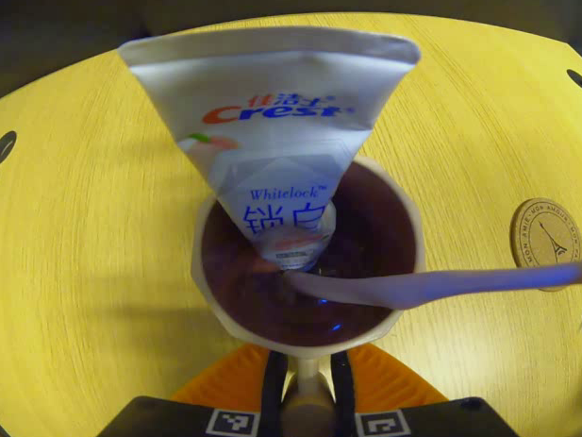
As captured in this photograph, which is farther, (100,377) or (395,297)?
(100,377)

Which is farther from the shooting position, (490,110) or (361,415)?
(490,110)

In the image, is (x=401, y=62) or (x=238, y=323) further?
(x=238, y=323)

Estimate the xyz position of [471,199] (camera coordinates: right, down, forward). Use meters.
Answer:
(0.134, -0.014, 0.196)

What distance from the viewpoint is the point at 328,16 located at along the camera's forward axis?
0.270 metres

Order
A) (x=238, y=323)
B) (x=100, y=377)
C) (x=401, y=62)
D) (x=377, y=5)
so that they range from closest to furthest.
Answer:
(x=401, y=62), (x=238, y=323), (x=100, y=377), (x=377, y=5)

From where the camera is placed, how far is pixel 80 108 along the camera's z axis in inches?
9.40

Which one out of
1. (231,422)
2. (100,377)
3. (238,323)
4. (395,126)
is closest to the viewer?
(231,422)

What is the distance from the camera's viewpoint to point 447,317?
0.169 meters

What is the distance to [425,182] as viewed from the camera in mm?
201

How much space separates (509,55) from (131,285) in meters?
0.497

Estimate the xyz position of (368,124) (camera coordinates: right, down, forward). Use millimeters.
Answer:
(16, -22, 59)

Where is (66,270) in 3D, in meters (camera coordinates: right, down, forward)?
(-0.172, 0.048, 0.181)

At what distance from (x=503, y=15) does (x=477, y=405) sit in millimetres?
509

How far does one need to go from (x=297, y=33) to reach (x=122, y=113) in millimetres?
263

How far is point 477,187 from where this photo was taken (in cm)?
19.9

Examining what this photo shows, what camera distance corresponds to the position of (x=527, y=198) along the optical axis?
19.5 centimetres

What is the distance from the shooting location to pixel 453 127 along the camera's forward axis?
0.219 meters

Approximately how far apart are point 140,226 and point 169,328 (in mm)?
82

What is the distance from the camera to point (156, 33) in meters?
0.255

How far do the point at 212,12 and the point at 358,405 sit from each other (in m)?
0.373

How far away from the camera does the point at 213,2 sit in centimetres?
22.8

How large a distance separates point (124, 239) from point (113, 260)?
1.9 cm
